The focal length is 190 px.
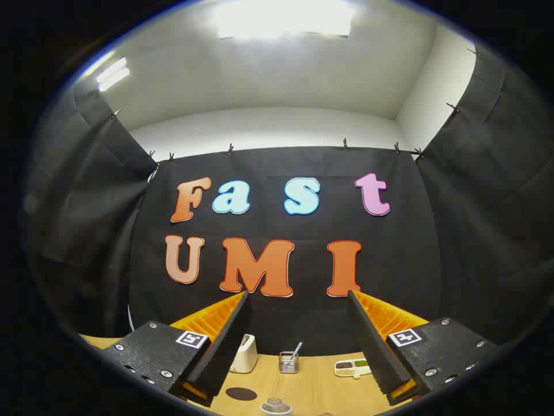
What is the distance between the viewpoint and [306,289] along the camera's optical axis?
0.698 m

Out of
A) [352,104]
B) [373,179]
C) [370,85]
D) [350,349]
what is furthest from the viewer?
[352,104]

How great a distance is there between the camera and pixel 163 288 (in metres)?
0.779

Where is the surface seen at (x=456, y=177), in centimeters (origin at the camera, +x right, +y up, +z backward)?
(90.7, 19.8, -62.6)

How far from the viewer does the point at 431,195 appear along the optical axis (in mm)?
819

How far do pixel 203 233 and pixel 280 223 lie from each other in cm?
39.2

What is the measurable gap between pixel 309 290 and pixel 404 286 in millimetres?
428

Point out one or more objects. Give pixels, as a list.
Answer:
- bottle [276, 407]

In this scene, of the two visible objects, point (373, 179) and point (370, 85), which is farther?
point (370, 85)

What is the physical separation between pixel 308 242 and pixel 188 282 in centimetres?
62.0

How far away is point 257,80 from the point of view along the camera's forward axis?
1632 mm

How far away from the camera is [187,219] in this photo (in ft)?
3.123

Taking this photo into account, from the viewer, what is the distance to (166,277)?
0.808m

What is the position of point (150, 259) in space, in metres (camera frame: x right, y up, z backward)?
(-0.729, -0.315, -0.863)

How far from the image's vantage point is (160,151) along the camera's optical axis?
6.133ft

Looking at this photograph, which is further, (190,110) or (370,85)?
(190,110)

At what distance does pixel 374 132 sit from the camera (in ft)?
5.732

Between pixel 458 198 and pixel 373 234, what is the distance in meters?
0.521
